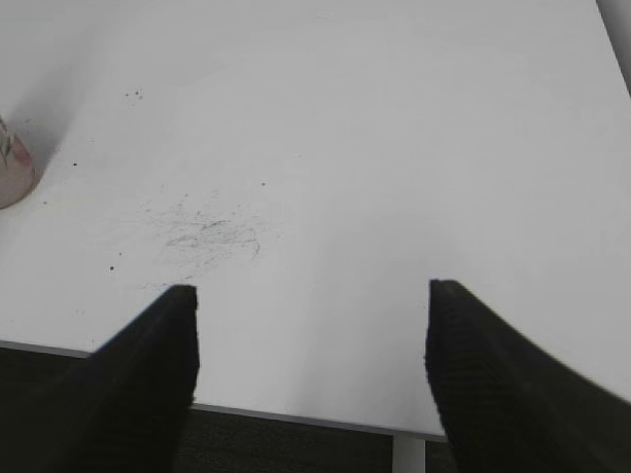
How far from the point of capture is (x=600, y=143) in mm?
466

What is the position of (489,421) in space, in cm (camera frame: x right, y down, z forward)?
(2.9, 3.1, 8.6)

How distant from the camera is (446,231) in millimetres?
413

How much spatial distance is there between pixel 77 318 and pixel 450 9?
1.649 ft

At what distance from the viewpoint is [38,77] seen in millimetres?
511

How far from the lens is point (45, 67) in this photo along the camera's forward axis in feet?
1.70

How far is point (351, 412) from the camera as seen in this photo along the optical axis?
13.25 inches

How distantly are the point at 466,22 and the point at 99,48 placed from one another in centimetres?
40.5

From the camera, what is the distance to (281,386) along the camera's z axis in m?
0.34

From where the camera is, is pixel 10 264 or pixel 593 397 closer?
pixel 593 397

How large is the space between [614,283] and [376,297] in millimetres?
182

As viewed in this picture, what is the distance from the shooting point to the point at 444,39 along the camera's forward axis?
0.55 metres

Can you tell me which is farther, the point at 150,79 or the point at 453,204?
the point at 150,79

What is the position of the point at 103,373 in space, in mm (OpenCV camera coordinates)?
(-33, 22, 81)

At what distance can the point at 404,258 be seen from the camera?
15.70 inches

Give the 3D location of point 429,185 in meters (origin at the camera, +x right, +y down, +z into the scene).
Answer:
(0.100, -0.044, 0.438)

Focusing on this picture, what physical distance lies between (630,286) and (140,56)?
503mm

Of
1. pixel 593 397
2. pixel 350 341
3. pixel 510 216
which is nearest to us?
pixel 593 397

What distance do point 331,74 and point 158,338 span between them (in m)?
0.46

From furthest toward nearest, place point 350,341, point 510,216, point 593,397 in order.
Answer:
1. point 510,216
2. point 350,341
3. point 593,397

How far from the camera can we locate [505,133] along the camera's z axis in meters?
0.47

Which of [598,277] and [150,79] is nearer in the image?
[598,277]

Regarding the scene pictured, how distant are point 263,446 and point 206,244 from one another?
0.82 m
